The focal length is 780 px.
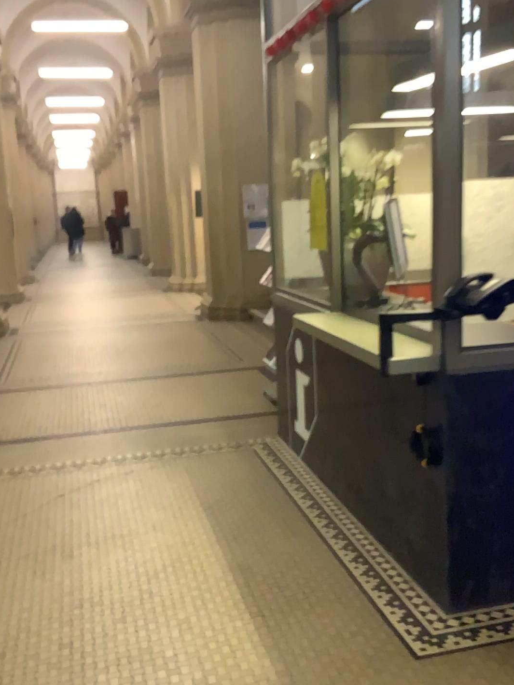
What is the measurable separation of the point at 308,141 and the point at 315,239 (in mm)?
510

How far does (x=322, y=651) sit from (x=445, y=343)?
114 centimetres

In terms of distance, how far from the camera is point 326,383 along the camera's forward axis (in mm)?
4178

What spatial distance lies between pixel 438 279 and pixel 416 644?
1264 millimetres

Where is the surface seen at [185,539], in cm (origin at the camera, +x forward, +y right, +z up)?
(364, -34, -92)

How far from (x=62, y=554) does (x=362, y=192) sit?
2494mm

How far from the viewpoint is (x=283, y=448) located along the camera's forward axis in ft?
16.1

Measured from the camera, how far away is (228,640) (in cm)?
277

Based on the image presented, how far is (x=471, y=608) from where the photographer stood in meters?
2.92

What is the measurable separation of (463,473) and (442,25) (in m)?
1.56

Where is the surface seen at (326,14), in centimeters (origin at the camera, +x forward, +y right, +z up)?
(364, 33, 154)

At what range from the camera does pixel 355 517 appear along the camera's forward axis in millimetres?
3755

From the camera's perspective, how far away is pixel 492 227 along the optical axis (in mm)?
2760

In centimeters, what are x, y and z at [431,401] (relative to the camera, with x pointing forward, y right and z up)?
(290, 65, -22)

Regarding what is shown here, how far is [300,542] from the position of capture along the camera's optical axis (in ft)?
11.7

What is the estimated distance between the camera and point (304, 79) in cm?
402

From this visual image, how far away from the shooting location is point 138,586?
126 inches
